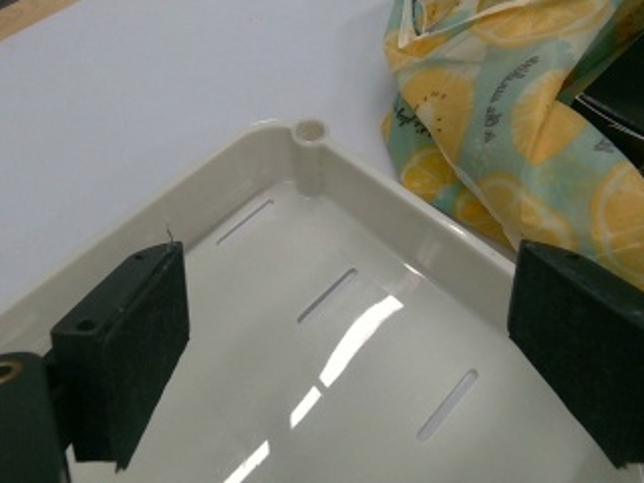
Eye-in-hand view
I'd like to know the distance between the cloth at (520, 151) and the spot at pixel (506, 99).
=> The segment joining the cloth at (520, 151) and the spot at pixel (506, 99) has a length of 2.2 cm.
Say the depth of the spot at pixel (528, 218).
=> Looking through the camera, the spot at pixel (528, 218) is about 15.0 cm away.
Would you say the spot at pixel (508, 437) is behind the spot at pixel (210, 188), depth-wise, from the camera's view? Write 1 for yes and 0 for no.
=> 0
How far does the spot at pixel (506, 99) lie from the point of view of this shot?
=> The spot at pixel (506, 99) sits 15.9 cm from the camera.
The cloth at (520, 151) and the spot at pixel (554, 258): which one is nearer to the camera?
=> Of the cloth at (520, 151) and the spot at pixel (554, 258), the shallower in depth is the spot at pixel (554, 258).
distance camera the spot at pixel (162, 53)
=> In this image, the depth of the spot at pixel (162, 53) is roughly 27.7 cm.
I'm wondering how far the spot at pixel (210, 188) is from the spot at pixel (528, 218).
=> The spot at pixel (528, 218) and the spot at pixel (210, 188) sit about 12.6 cm from each other.
